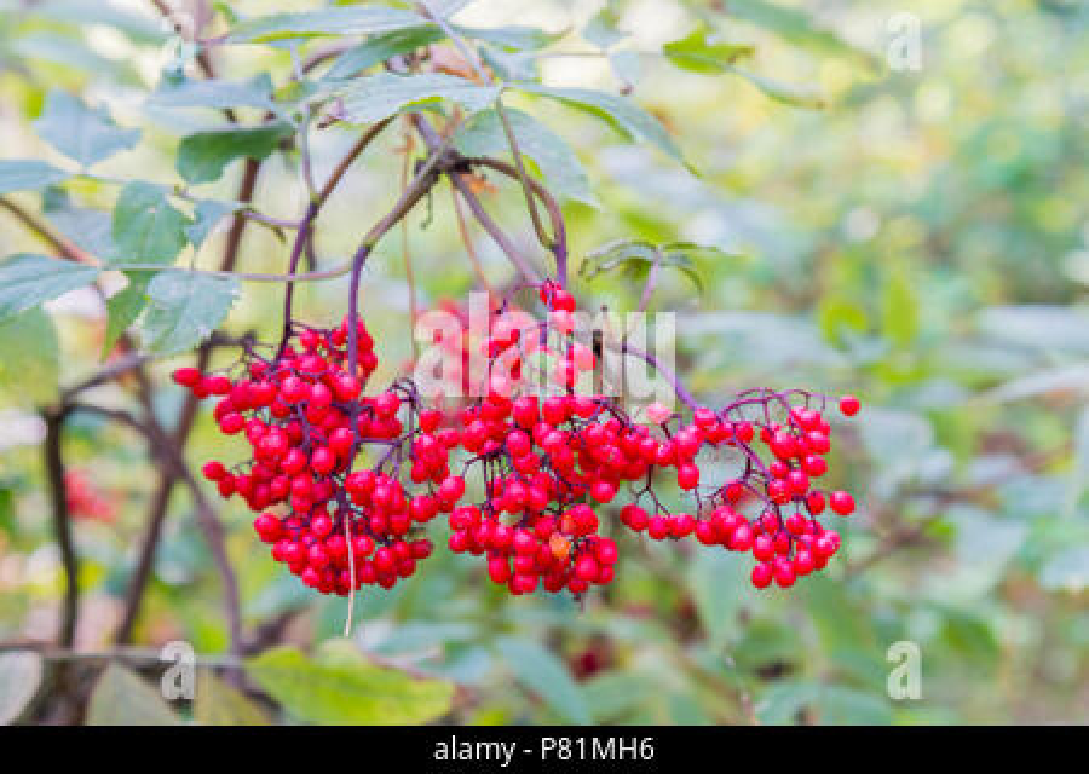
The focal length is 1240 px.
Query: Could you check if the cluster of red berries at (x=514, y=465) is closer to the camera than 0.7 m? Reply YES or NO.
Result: YES
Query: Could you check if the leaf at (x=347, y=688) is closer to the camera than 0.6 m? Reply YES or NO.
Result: YES
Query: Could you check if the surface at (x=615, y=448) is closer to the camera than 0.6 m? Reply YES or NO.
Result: YES
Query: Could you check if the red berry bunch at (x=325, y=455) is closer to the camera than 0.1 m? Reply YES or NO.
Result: NO
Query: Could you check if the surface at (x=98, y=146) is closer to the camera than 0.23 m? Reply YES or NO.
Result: NO
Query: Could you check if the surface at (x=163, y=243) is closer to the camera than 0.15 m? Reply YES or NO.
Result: NO
